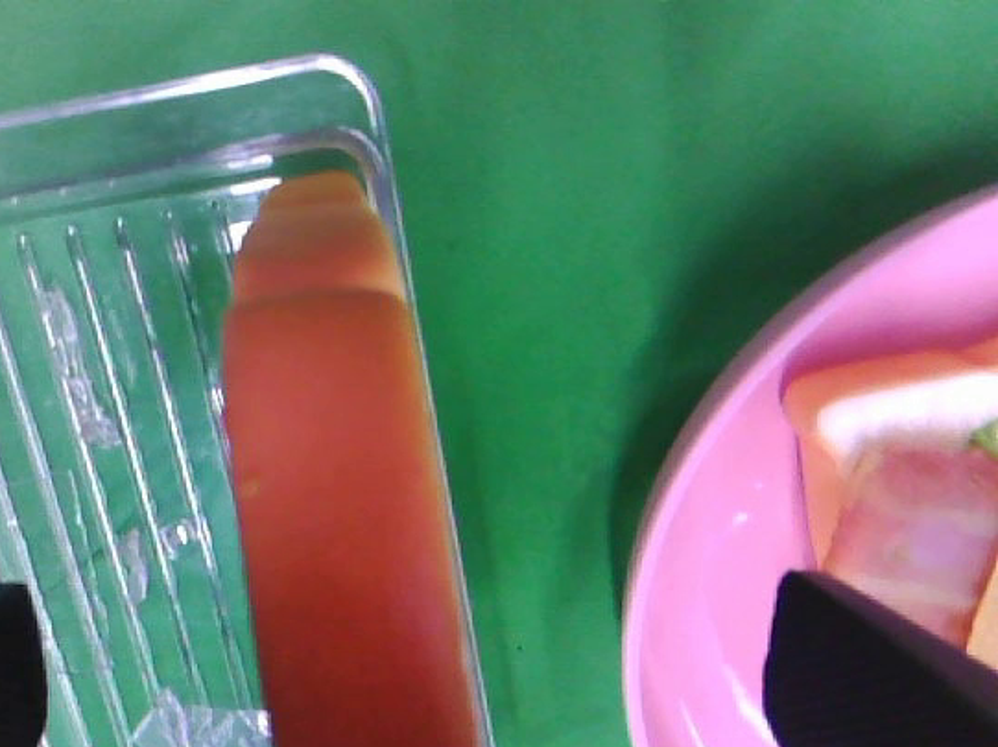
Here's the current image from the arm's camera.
how far forward must the claw go to be level with the plate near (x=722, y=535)
Looking down the gripper's axis, the fingertips are behind the plate by 8.8 centimeters.
Is the plate left or right of the robot hand?
Relative to the gripper, the plate is on the right.
